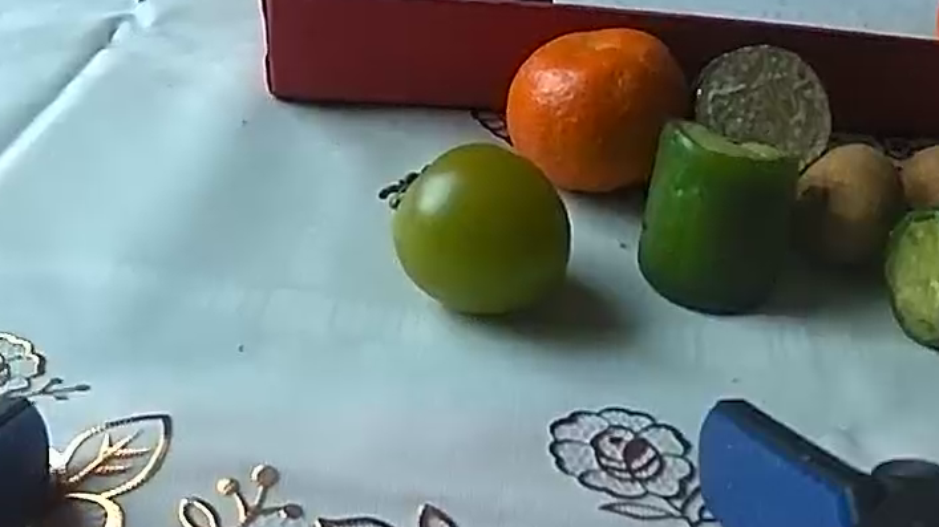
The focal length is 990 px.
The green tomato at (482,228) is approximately 3 centimeters in width.
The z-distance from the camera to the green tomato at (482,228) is 19 centimeters.
